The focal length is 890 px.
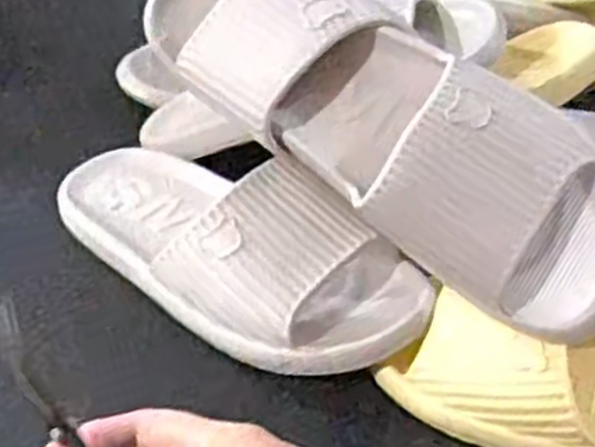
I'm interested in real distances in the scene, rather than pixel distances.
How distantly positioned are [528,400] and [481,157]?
0.414 ft

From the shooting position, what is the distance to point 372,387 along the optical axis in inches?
19.56

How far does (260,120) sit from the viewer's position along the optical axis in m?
0.491

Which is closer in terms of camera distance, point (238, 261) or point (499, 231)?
point (499, 231)

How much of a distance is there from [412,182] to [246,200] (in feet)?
0.402

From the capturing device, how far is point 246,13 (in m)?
0.508

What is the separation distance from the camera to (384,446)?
1.636ft

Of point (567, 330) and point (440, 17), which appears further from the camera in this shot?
point (440, 17)

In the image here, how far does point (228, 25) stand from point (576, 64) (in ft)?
0.845

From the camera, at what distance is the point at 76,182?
61.5 centimetres

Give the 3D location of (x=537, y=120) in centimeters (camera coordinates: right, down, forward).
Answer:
(12.1, -5.2, 43.7)

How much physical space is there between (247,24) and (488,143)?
16.0 cm

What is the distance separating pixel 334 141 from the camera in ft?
1.624

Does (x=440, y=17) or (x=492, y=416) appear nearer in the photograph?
(x=492, y=416)

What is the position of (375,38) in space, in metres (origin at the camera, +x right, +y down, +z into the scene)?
(0.044, -0.105, 0.499)

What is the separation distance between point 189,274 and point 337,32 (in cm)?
15.6

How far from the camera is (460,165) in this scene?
42.5 cm

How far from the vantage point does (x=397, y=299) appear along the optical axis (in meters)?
0.505

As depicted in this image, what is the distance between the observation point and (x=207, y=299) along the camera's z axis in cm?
50.1

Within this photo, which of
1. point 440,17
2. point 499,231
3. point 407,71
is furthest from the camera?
point 440,17

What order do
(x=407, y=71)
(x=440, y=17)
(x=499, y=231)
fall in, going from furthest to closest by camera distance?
(x=440, y=17) → (x=407, y=71) → (x=499, y=231)

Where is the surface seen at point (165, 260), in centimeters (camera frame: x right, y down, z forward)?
(-7.3, 2.0, 51.9)

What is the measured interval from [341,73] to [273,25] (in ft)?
0.151
